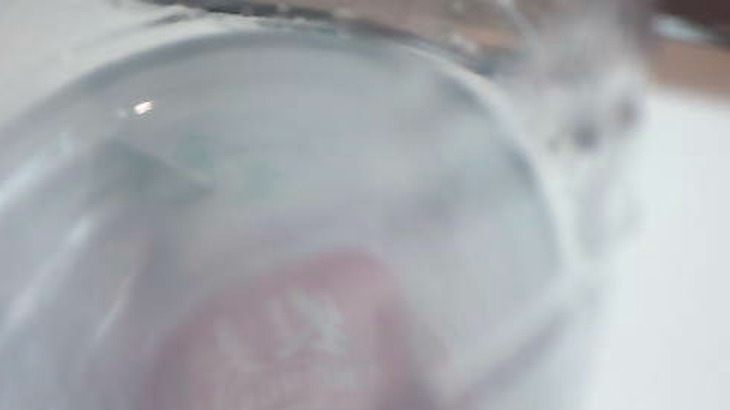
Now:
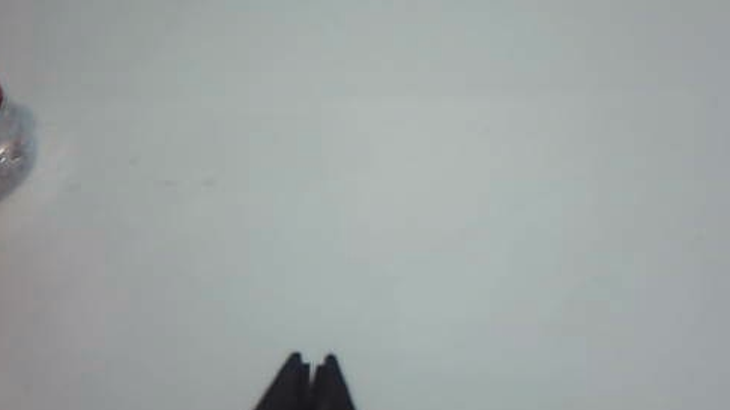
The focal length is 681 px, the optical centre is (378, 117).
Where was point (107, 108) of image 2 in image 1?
out of view
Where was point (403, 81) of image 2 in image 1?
out of view
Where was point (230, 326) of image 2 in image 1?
out of view
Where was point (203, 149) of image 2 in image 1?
out of view
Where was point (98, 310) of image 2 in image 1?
out of view
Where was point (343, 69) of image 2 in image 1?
out of view
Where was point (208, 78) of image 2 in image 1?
out of view
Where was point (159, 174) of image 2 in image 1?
out of view
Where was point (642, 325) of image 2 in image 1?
out of view
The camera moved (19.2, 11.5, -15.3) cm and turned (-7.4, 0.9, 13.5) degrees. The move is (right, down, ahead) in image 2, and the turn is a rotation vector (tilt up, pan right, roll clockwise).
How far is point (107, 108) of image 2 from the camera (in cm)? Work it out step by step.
In image 1: out of view, so can't triangulate
Depth: about 35.6 cm
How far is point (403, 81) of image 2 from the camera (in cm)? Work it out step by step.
In image 1: out of view, so can't triangulate
Depth: about 34.4 cm
